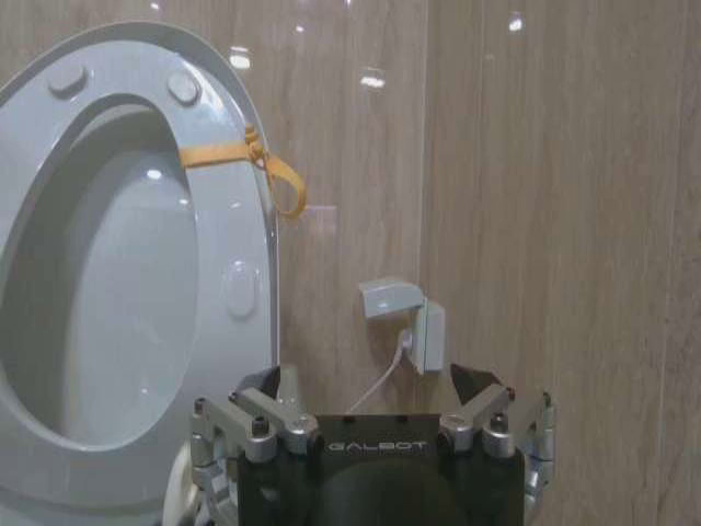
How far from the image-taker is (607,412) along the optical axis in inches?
13.84

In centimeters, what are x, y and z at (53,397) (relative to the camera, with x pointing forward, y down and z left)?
(39.4, 11.0, 34.0)

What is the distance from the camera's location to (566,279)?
1.358 ft

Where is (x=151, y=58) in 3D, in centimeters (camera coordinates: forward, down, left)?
(45.0, -20.3, 26.0)

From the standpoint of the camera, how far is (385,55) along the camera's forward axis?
79.3 centimetres

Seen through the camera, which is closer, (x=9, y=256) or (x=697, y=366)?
(x=697, y=366)

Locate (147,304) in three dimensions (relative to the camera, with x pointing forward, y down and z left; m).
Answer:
(0.447, 0.034, 0.263)

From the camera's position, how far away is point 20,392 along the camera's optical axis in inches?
14.28

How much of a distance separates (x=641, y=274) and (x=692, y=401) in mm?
88

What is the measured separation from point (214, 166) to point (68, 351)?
241 millimetres

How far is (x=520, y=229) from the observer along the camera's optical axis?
506 mm

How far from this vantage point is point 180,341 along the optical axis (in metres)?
0.447

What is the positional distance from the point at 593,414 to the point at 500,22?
0.473 metres

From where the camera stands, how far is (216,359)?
14.53 inches

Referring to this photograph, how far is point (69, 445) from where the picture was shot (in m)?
0.359

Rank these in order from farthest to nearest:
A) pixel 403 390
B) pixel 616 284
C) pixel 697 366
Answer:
pixel 403 390 → pixel 616 284 → pixel 697 366

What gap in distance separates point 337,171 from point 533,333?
18.36 inches

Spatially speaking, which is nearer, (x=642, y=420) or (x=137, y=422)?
(x=642, y=420)

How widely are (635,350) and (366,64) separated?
0.656 m

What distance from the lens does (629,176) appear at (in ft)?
1.102

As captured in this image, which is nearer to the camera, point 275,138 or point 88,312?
point 88,312

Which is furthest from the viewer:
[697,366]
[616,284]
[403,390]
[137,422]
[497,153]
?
[403,390]

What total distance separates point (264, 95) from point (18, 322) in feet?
1.737
